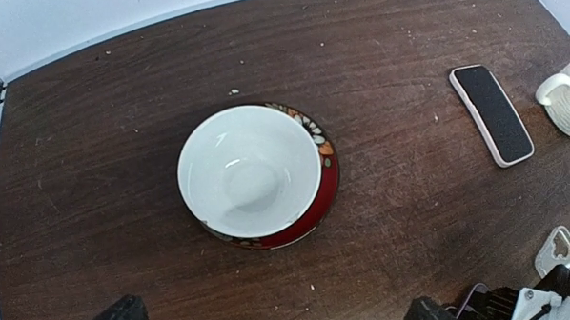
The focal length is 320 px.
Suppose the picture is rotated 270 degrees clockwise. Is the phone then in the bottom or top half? top
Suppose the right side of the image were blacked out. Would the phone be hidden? yes
